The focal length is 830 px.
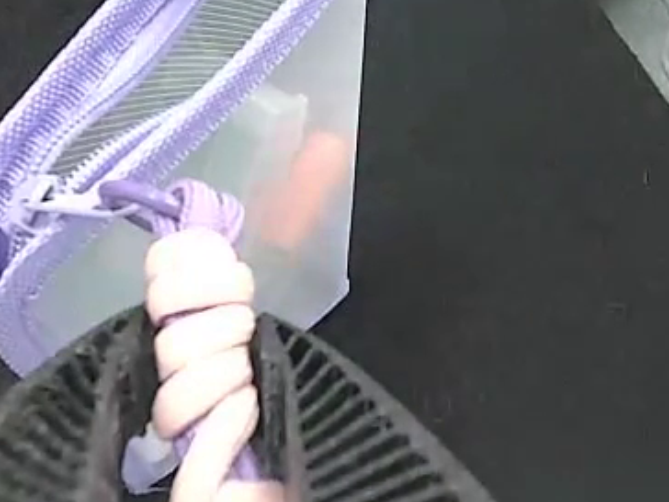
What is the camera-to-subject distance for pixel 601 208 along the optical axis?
0.366 metres

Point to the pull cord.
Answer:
(195, 267)

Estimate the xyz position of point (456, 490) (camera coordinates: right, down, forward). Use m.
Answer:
(0.014, 0.027, 0.096)

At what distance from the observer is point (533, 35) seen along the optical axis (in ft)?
1.217

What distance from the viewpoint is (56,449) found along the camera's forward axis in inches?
3.79

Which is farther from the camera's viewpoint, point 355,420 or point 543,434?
point 543,434

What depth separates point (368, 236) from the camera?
12.88 inches

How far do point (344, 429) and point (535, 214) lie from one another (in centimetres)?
26.7

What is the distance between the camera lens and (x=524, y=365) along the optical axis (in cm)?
33.9

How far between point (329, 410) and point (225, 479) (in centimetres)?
1.8

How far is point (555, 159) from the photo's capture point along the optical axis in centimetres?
36.3

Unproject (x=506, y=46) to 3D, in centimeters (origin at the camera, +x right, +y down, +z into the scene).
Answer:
(7.5, -8.9, 36.5)

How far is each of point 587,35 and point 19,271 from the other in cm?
30.7

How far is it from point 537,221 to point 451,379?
79 mm

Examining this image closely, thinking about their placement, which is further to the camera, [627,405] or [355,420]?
[627,405]

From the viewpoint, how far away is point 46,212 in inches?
5.72

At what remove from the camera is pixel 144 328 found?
12.3 centimetres
